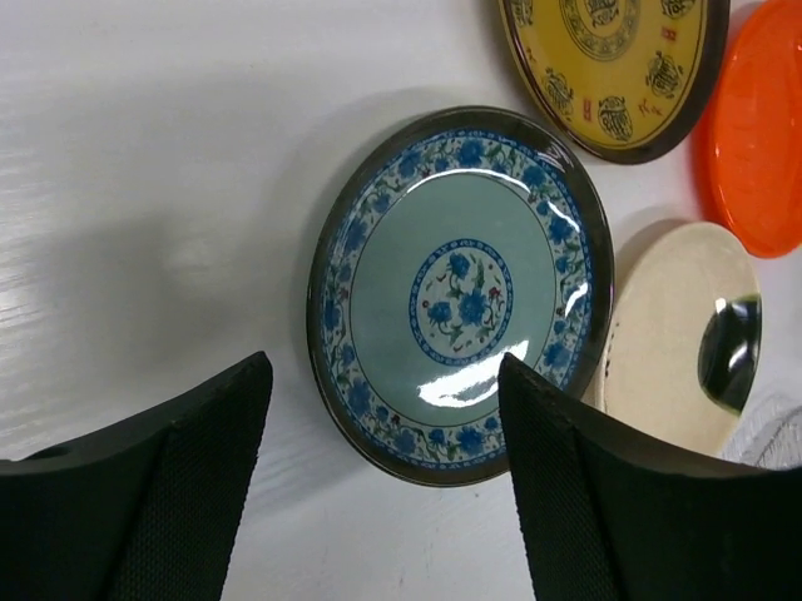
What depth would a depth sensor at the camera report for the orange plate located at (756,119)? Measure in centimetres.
29.2cm.
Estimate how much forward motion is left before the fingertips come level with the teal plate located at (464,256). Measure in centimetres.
6.4cm.
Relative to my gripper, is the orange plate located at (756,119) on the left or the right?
Right.
